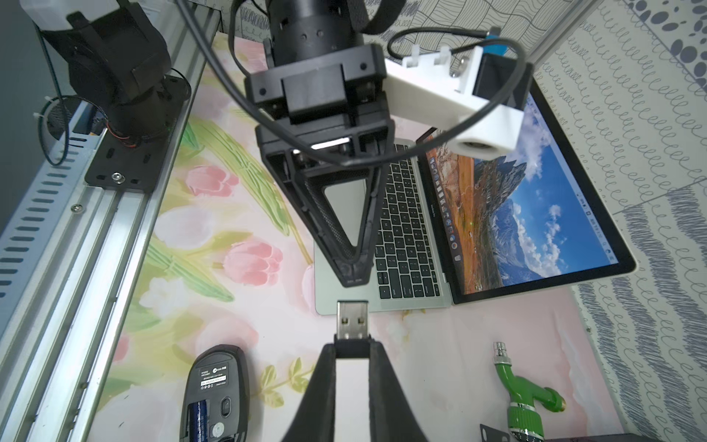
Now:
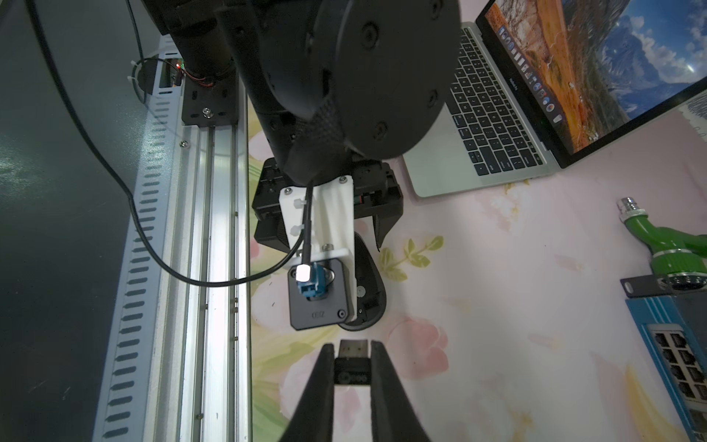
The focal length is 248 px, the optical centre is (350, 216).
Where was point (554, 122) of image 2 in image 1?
[454, 259]
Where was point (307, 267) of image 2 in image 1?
moved
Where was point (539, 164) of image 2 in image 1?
[436, 295]
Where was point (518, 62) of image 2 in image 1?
[439, 194]
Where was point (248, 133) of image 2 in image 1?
[159, 208]
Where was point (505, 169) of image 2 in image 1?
[405, 295]
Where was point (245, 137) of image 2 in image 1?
[154, 213]
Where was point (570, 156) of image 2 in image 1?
[461, 296]
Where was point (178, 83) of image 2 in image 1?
[97, 132]
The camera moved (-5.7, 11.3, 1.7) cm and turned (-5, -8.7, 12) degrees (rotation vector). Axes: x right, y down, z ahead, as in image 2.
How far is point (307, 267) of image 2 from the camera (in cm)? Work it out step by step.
Same point in image 1: it moved, so can't triangulate
Depth ≈ 11.9 cm
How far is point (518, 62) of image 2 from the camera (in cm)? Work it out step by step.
Same point in image 1: (439, 194)
Lens distortion: small, but non-square pixels can throw off triangulation
Depth ≈ 38.7 cm
